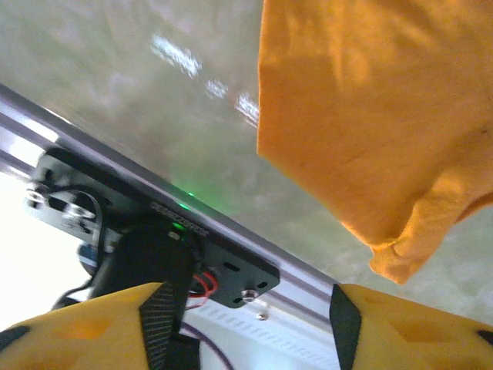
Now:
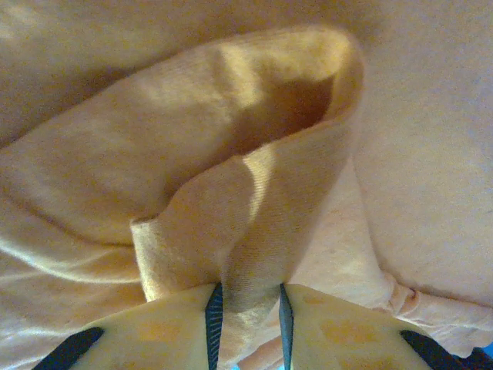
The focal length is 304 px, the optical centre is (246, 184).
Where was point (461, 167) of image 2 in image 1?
out of view
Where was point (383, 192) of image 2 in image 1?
out of view
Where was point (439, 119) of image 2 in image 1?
out of view
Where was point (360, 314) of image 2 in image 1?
on the gripper
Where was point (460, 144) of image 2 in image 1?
out of view
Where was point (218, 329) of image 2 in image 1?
on the gripper
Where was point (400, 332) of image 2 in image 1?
on the gripper
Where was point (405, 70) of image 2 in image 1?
out of view
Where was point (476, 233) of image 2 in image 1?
out of view
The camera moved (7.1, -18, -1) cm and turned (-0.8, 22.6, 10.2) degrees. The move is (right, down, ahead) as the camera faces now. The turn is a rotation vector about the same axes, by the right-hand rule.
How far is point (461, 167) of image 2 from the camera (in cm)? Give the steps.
In image 1: out of view, so can't triangulate
Estimated depth ≈ 13.7 cm
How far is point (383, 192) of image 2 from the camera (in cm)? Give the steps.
In image 1: out of view, so can't triangulate
Estimated depth ≈ 12.8 cm
